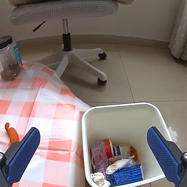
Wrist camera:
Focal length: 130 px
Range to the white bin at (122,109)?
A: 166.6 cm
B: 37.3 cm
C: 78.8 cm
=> B
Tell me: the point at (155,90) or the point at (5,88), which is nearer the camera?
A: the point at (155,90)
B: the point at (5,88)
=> B
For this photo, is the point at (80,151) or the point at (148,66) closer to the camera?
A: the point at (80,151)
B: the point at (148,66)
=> A
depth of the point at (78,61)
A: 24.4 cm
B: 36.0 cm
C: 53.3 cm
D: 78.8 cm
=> D
